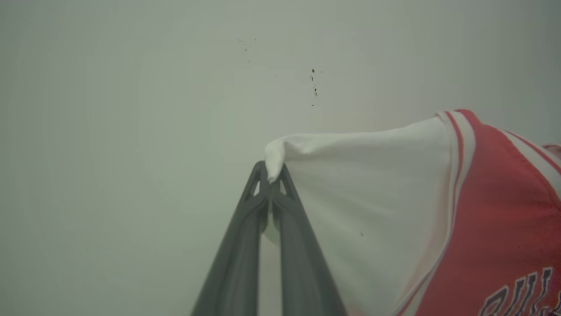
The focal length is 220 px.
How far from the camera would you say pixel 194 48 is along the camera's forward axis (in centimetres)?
27.5

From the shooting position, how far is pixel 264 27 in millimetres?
287

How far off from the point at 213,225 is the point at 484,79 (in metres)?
0.475

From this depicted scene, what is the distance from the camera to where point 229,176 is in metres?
0.272

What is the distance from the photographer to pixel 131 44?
269 mm

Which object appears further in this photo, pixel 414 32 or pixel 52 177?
pixel 414 32

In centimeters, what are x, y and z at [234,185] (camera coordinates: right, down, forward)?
(-5.8, 4.3, 27.3)

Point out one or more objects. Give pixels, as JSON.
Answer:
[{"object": "garment", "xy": [495, 211]}]

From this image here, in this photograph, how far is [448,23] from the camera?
32.7 centimetres

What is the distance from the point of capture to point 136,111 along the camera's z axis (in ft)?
0.862

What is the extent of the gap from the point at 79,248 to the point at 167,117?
0.192 m

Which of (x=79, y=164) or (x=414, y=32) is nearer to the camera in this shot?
(x=79, y=164)

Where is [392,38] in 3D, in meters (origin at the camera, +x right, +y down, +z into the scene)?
(0.165, -0.165, 0.308)

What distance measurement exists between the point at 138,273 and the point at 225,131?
0.671ft

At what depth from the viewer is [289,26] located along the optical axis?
0.291 m

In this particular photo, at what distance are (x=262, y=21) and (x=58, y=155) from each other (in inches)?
12.20

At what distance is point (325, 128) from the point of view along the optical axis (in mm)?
290
